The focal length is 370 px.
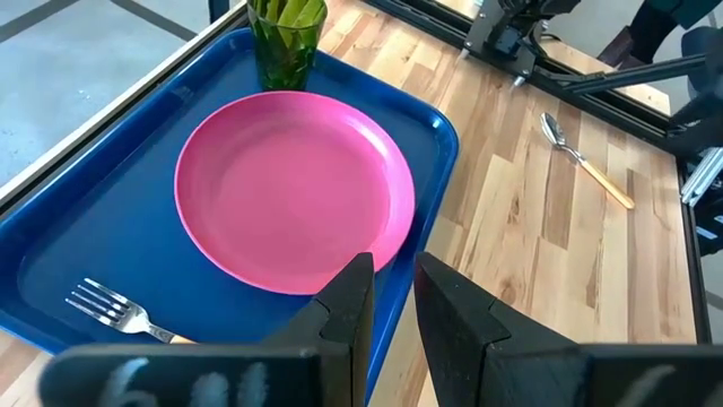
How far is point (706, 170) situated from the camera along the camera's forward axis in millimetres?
581

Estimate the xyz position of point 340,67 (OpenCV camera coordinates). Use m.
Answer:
(-0.033, -0.198, 0.520)

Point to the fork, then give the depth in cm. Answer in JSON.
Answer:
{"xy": [107, 308], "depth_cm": 31.9}

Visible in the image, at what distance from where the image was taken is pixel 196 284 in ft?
1.142

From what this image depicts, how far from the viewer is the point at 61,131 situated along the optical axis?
1.285 m

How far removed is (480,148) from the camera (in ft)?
1.763

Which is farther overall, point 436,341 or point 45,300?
point 45,300

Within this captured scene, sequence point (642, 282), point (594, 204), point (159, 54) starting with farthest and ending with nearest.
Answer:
1. point (159, 54)
2. point (594, 204)
3. point (642, 282)

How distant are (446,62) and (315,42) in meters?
0.271

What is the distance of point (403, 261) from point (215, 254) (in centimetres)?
19.4

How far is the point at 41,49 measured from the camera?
1432mm

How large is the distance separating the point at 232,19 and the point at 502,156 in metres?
0.440

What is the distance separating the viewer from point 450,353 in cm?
7.5

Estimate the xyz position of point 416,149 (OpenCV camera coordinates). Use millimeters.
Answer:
(72, -78, 505)

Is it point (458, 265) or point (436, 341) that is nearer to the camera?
point (436, 341)

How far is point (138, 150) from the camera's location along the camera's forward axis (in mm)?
401

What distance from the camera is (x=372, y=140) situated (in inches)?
17.95

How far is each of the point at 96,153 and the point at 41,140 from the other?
1.237m
